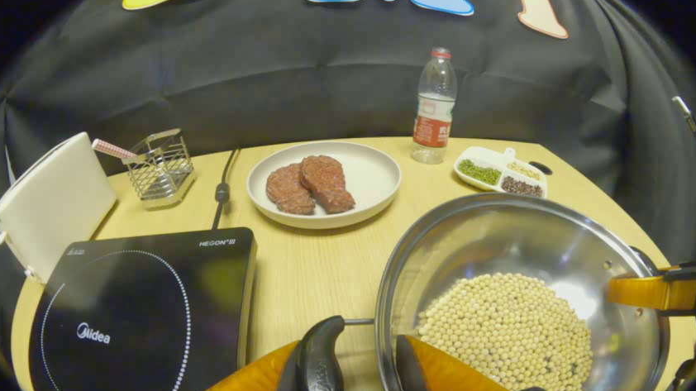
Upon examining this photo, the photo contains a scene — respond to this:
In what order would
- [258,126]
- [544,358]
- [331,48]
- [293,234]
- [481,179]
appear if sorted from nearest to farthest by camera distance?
1. [544,358]
2. [293,234]
3. [481,179]
4. [331,48]
5. [258,126]

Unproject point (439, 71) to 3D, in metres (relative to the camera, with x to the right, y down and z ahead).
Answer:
(0.147, -0.235, 0.371)

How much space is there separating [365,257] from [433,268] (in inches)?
3.57

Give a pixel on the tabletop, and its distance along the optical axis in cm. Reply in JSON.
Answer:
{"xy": [314, 273], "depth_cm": 25.9}

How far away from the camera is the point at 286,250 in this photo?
287 millimetres

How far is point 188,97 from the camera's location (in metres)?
0.45

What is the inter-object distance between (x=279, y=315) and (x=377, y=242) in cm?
14.3

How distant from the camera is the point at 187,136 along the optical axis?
49.5 cm

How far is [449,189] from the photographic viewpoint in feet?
1.29

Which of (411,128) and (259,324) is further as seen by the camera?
(411,128)

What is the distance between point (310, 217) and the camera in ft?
0.94

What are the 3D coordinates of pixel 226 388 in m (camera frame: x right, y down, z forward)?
(-0.052, 0.090, 0.073)

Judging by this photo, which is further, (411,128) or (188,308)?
(411,128)

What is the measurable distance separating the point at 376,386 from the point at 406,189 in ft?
1.00

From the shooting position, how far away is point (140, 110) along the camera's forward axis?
1.376 ft

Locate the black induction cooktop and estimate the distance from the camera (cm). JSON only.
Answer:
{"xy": [140, 314], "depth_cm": 14.3}

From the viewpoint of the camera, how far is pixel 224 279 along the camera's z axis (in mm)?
185

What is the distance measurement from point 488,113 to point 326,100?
39.1 centimetres

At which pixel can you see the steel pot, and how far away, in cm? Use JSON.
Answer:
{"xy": [521, 256], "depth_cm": 22.7}

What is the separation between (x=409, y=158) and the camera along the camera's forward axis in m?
0.48
